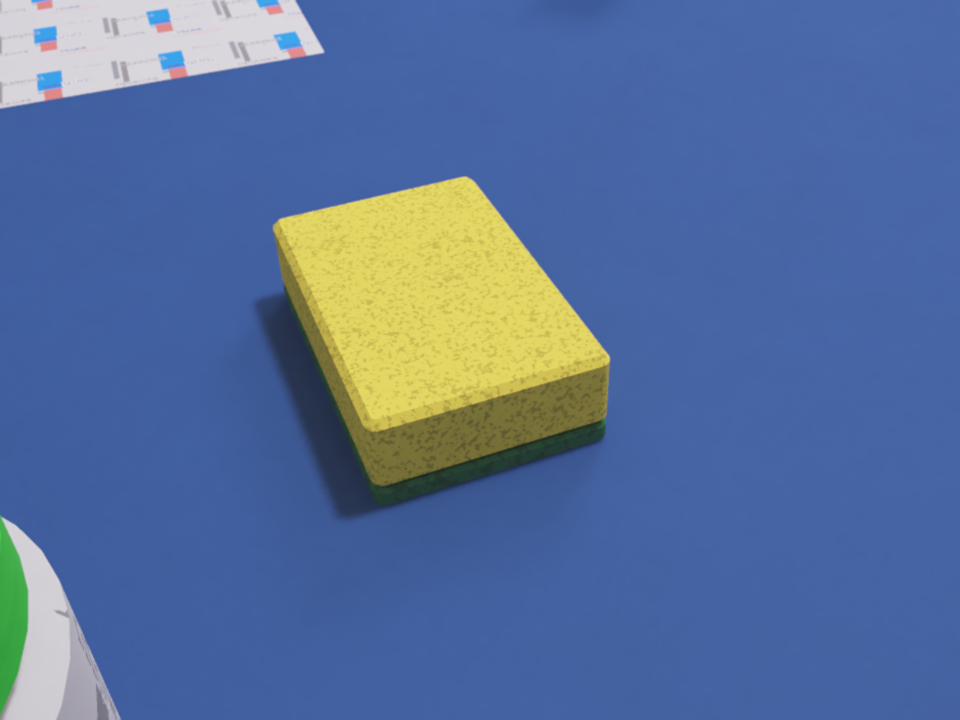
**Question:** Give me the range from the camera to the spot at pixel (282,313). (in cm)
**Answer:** 33.1 centimetres

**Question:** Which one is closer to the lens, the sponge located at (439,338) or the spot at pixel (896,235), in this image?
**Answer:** The sponge located at (439,338)

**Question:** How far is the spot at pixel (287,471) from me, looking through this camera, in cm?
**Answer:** 27.9 centimetres

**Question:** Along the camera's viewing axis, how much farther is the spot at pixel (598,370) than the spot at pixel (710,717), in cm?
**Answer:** 4.5 centimetres

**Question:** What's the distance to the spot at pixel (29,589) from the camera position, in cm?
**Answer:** 14.1 centimetres

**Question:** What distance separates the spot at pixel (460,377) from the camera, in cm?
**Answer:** 26.2 centimetres

